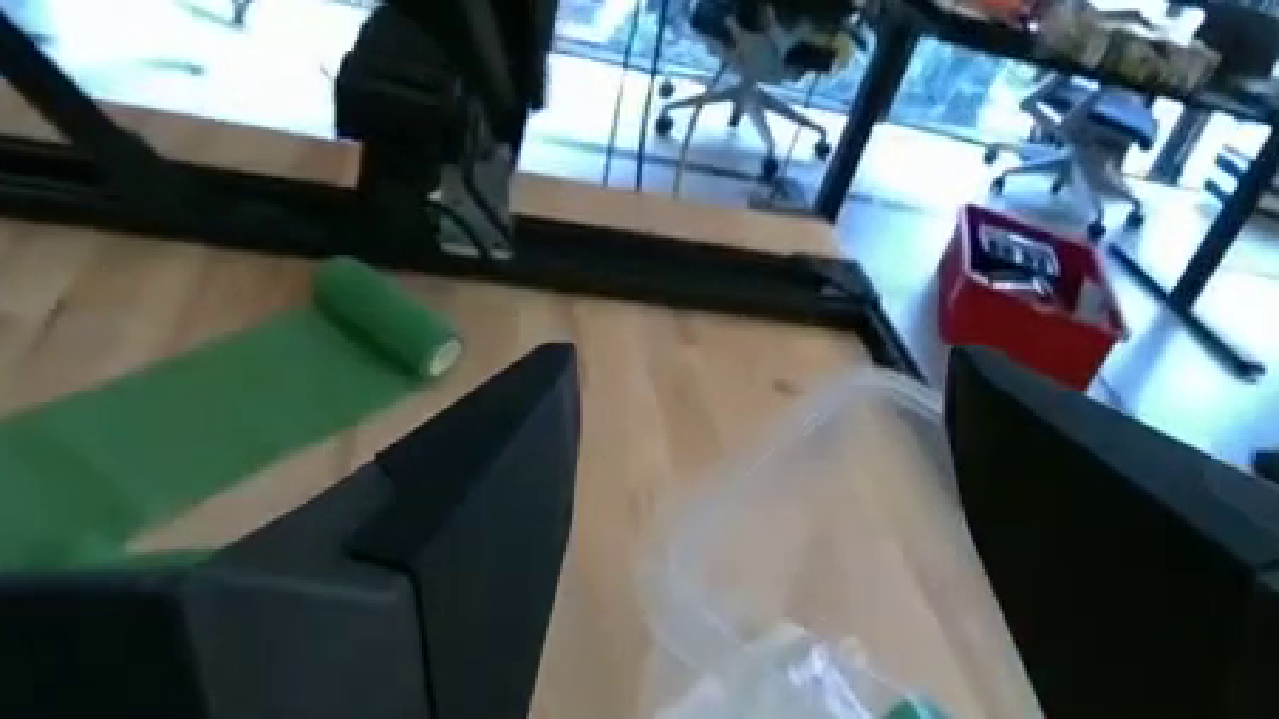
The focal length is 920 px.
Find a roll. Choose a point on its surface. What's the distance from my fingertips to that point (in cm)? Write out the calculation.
Where the fingertips would meet: at (773, 380), depth ≈ 10.9 cm
Roll: at (374, 315), depth ≈ 55.4 cm
Ahead = object depth - fingertip depth = 55.4 - 10.9 = 44.5 cm
Right of the fingertips ≈ -19.8 cm
Down from the fingertips ≈ 3.7 cm
Total distance = √(ahead² + right² + down²) = √(44.5² + (-19.8)² + 3.7²) = 48.8 cm
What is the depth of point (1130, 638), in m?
0.07
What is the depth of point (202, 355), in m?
0.51
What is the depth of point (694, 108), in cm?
301.8
